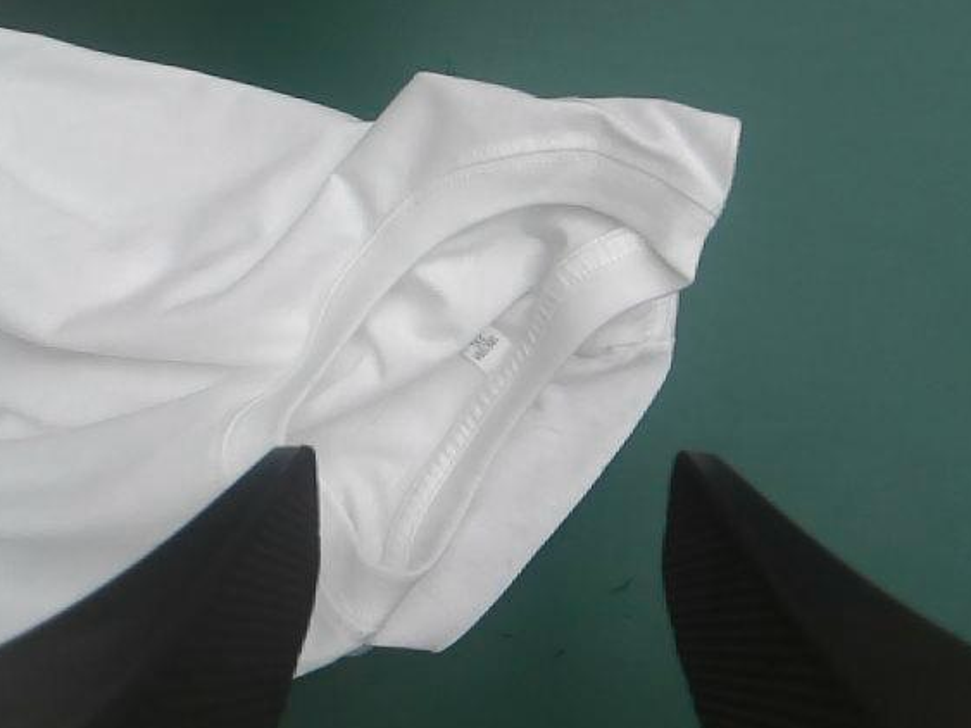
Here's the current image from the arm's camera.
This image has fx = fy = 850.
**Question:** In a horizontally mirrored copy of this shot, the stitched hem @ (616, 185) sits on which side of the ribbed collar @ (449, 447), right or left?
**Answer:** left

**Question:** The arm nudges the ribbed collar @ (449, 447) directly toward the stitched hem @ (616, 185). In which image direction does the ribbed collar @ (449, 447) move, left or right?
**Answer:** right

